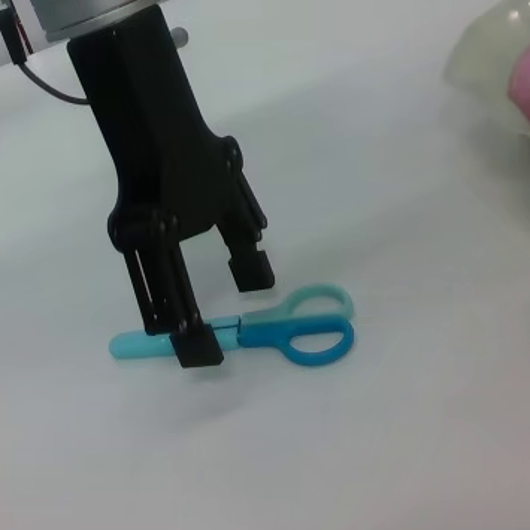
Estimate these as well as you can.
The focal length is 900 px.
how long is the thing, the scissors handle at column 278, row 333
No need to be exact. Reply in plain English.

52mm, roughly.

